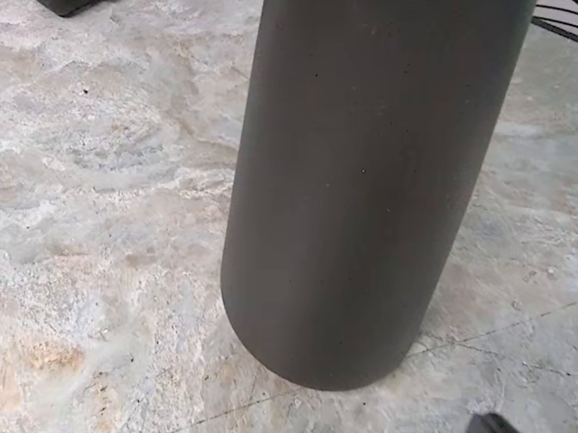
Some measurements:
**What's the spatial distance between the surface at column 148, row 246 and the surface at column 296, row 27 (cm)? A rough figure will do. Reply in plain English.**
Straight-line distance, the surface at column 148, row 246 to the surface at column 296, row 27: 19 cm.

**Say the depth of the black cylinder vase at pixel column 383, row 110. (in cm) A rough figure will do. Use a full sentence.**
The camera depth at the black cylinder vase at pixel column 383, row 110 is 17 cm.

**Tell me the distance from the viewpoint to the surface at column 91, row 216. (in cm) A rough figure will do. Use a full sentence.**
Looking through the camera, the surface at column 91, row 216 is about 33 cm away.

**Next, the distance between the black cylinder vase at pixel column 383, row 110 and the surface at column 279, row 21. (in cm) A rough figure will do. Use a full sentence.**
The straight-line distance between the black cylinder vase at pixel column 383, row 110 and the surface at column 279, row 21 is 4 cm.

**what is distance of the surface at column 294, row 38 to the camera
(in cm) A rough figure will do. Use a full sentence.**
The surface at column 294, row 38 is at a depth of 18 cm.

**What's the depth of the surface at column 385, row 180 in this frame (cm)? A rough figure will do. Use a full sentence.**
The range from the camera to the surface at column 385, row 180 is 19 cm.

